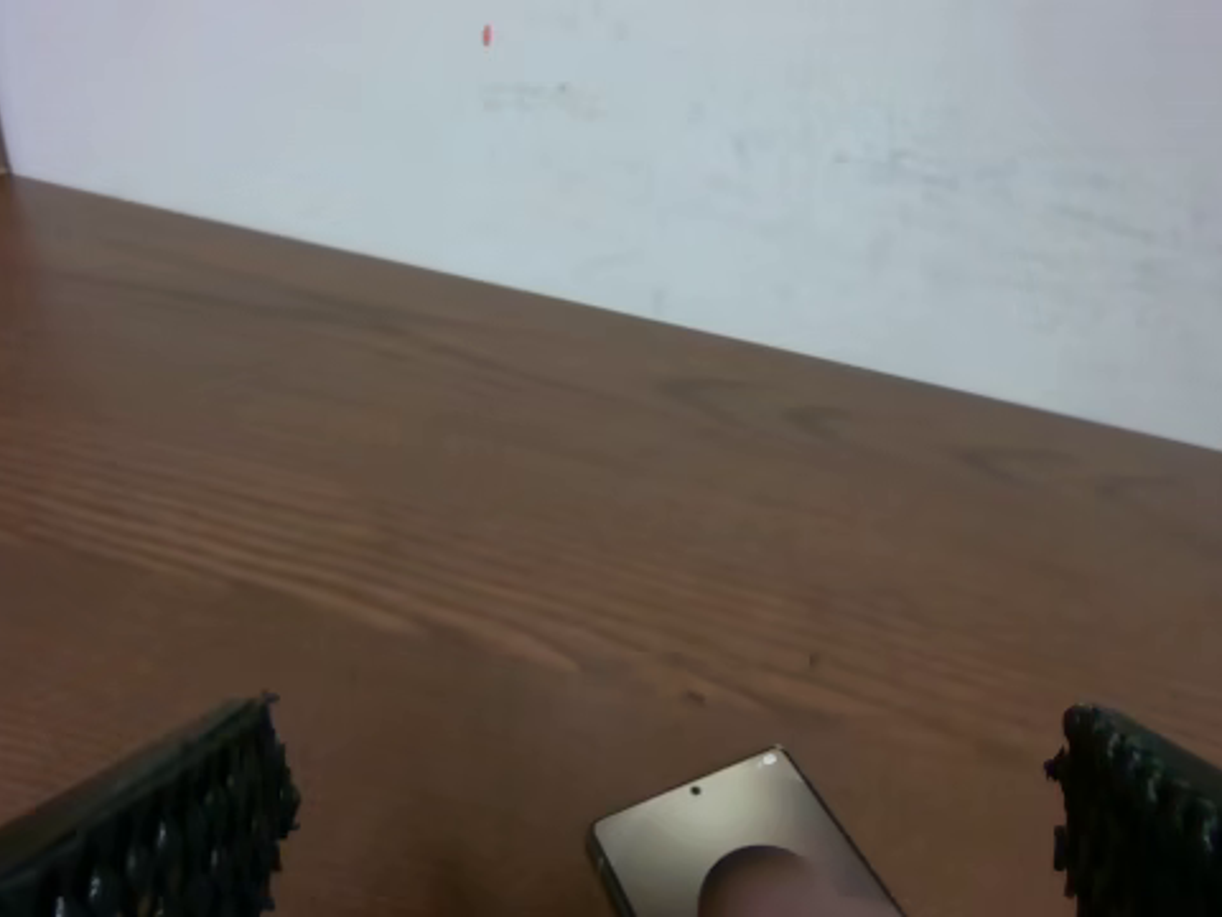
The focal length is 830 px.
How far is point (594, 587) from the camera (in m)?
0.359
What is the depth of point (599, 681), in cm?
31.5
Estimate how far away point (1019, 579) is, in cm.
42.8
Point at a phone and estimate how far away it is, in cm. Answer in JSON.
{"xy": [734, 849], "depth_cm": 25.6}
